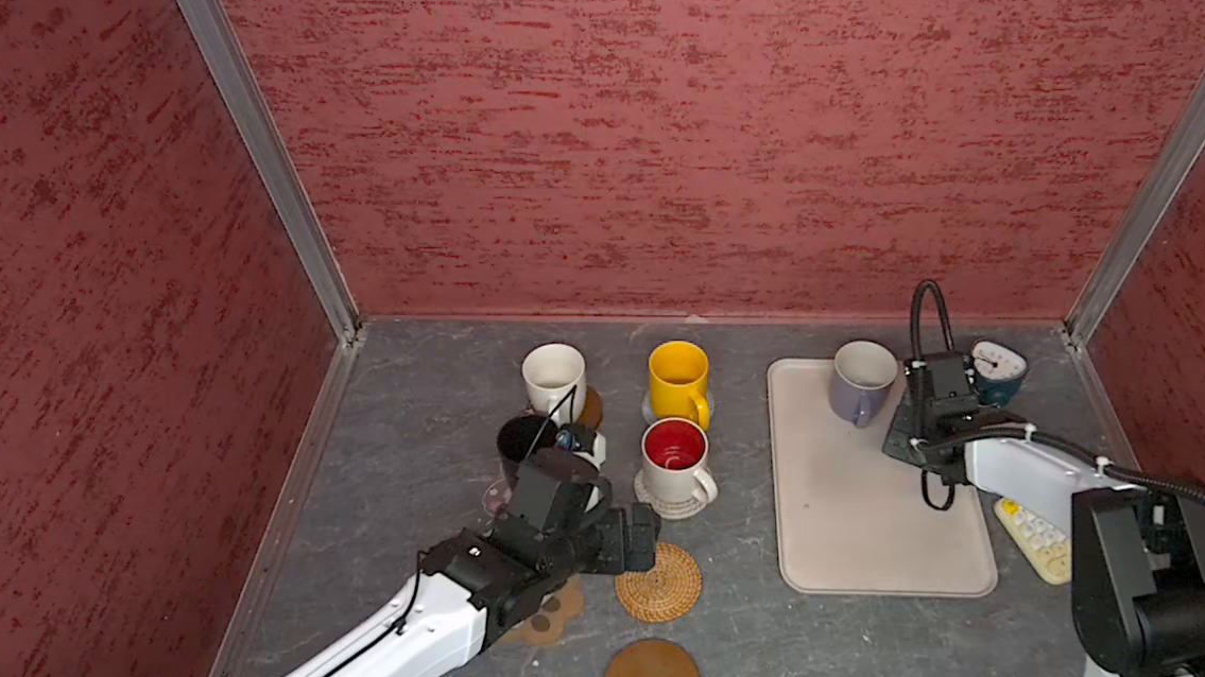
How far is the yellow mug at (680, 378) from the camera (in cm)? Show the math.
Endpoints: (680, 336), (680, 420)
Actual span ≈ 11.8 cm
Apparent span = 420 - 336 = 84 px
Focal length ≈ 770 px
Depth = focal length · actual span / apparent span = 770 · 11.8 / 84 = 108.2 cm
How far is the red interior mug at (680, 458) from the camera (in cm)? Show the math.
Endpoints: (680, 416), (680, 500)
Actual span ≈ 10.9 cm
Apparent span = 500 - 416 = 84 px
Depth = focal length · actual span / apparent span = 770 · 10.9 / 84 = 99.9 cm
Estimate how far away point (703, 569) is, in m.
0.969
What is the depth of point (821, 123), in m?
0.986
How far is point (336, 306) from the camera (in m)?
1.236
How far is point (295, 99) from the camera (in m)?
0.984
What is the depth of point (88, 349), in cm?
73.1
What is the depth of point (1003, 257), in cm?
117.3
